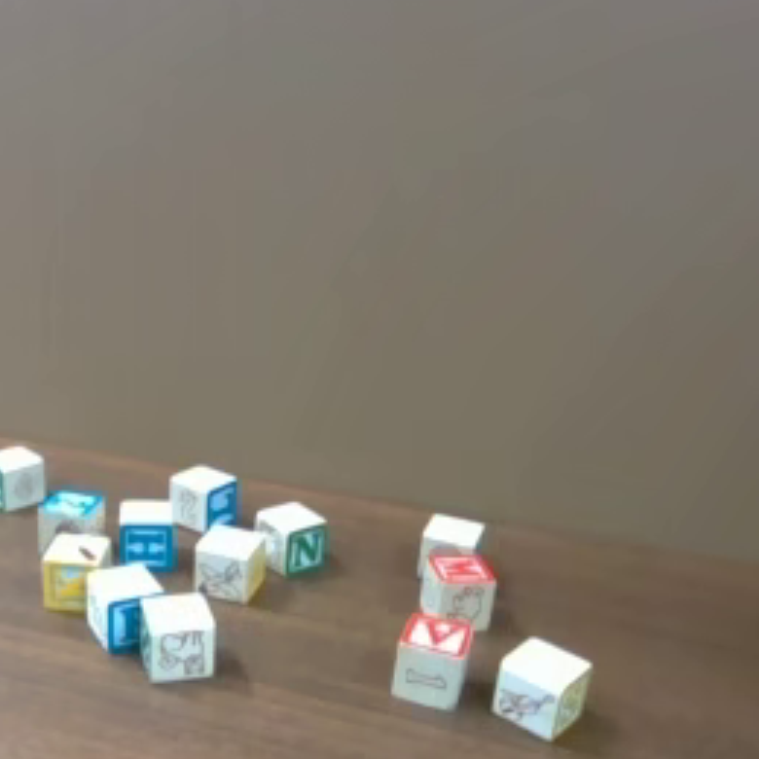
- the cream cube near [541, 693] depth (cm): 41
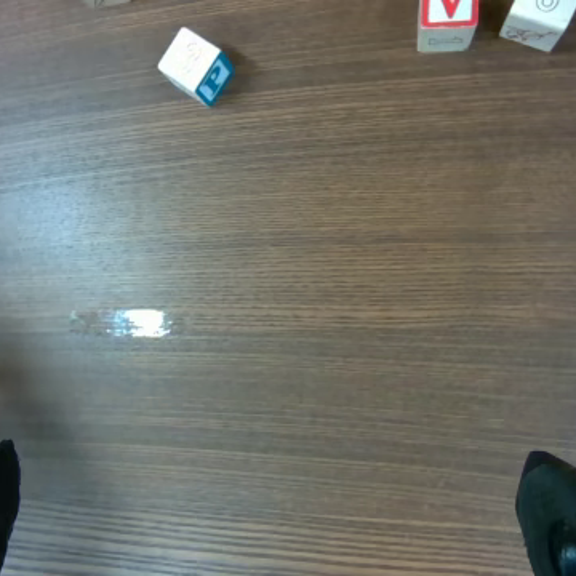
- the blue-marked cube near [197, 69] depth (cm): 32
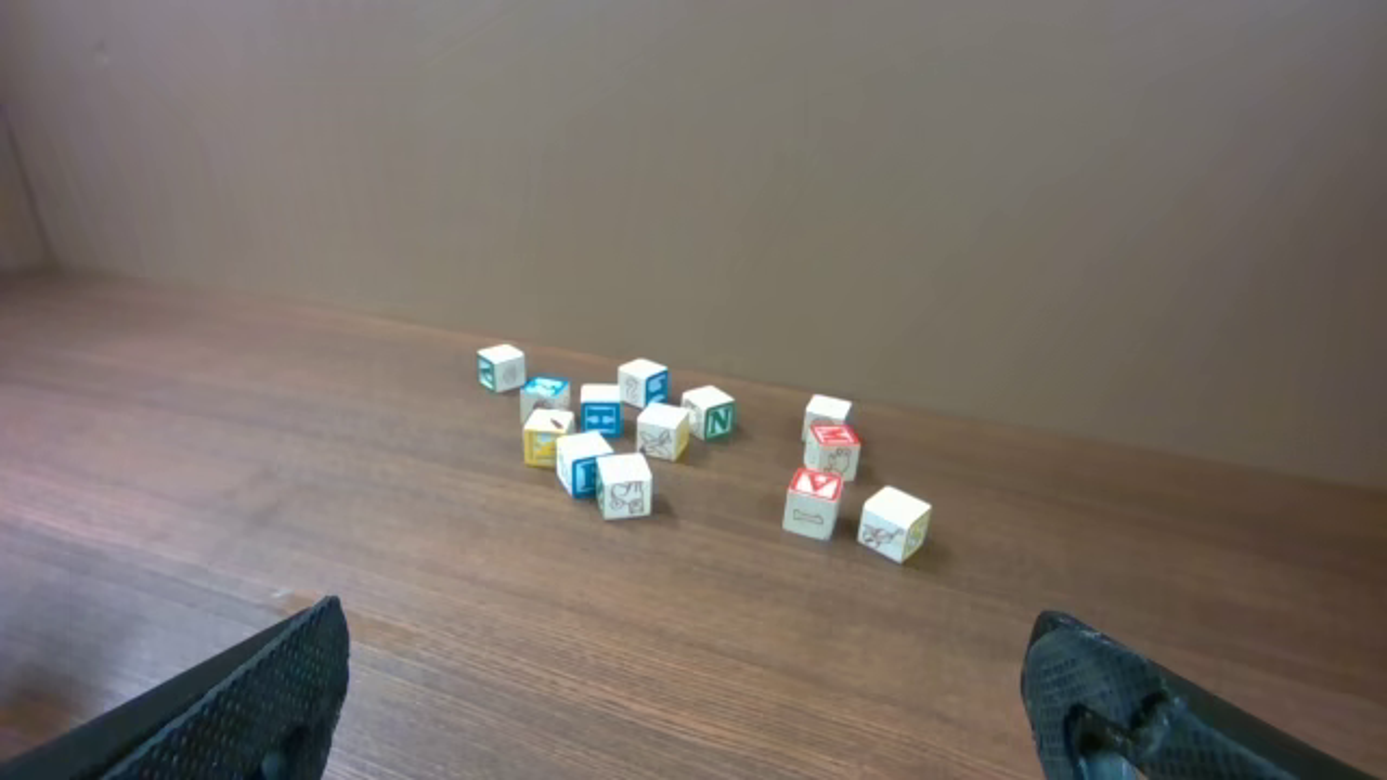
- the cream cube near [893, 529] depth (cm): 42
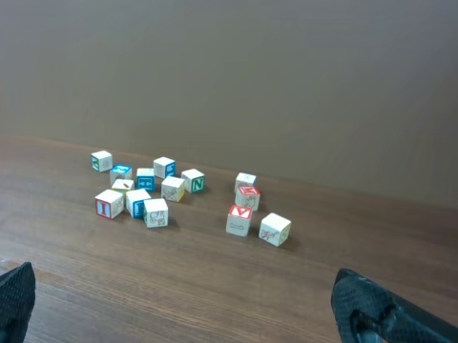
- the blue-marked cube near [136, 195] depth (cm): 47
